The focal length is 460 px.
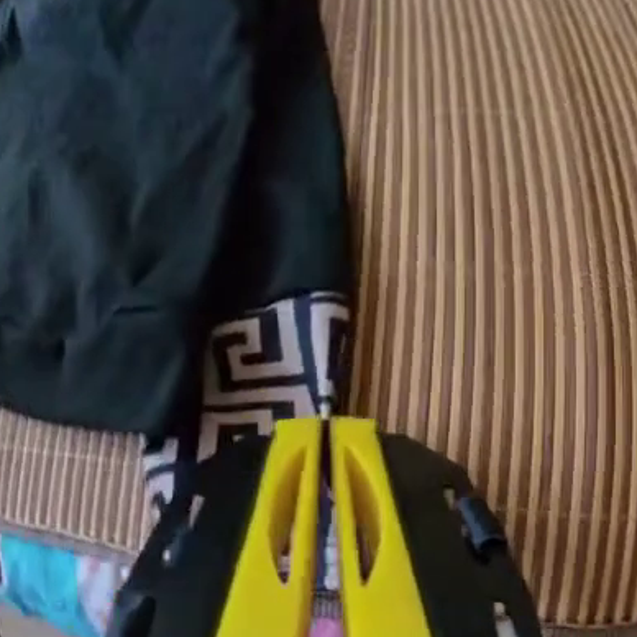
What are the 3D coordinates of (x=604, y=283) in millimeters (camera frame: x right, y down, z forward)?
(109, -19, 159)

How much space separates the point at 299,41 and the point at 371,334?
0.568 feet

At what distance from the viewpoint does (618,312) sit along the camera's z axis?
0.154 m

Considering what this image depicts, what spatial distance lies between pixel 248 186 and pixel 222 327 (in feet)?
0.217

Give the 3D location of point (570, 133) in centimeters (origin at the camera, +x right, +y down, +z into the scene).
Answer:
(11.1, -8.9, 18.7)

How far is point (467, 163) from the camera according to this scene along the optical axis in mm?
193

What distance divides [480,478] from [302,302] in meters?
0.090

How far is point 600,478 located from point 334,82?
218 millimetres

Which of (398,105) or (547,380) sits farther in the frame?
(398,105)

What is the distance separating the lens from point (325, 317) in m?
0.168

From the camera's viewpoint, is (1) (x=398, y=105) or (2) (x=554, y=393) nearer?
(2) (x=554, y=393)

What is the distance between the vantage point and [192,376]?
0.168m

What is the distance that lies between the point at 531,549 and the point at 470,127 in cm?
17.7

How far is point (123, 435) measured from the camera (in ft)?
0.588

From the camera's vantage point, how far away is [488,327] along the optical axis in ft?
0.540

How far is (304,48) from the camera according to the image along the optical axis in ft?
0.770

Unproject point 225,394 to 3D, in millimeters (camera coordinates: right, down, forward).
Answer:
(-35, 27, 167)

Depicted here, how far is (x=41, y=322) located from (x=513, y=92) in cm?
24.8

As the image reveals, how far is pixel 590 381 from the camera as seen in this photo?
148 millimetres

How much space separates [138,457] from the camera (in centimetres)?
17.3
